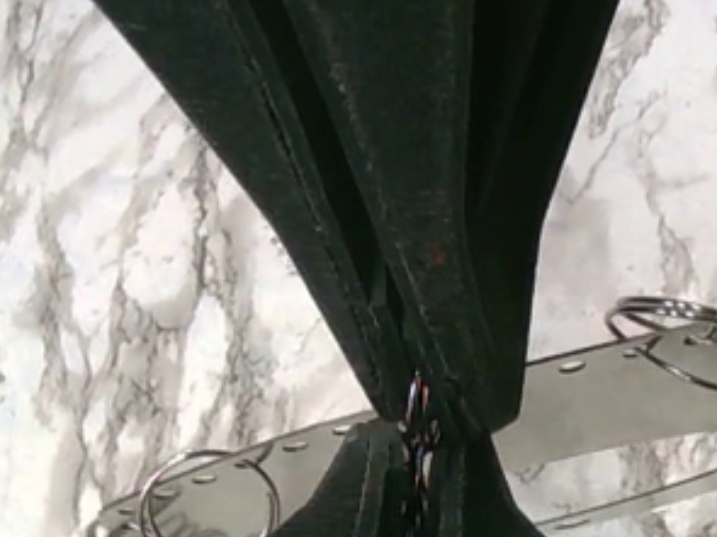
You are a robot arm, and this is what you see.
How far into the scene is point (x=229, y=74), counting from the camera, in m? about 0.095 meters
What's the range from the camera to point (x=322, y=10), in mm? about 86 millimeters
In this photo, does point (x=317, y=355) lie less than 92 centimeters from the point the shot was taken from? yes
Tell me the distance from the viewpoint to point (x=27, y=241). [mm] about 544 millimeters
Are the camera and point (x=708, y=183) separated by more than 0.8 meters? no
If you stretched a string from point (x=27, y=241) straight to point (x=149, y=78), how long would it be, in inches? about 4.4 inches
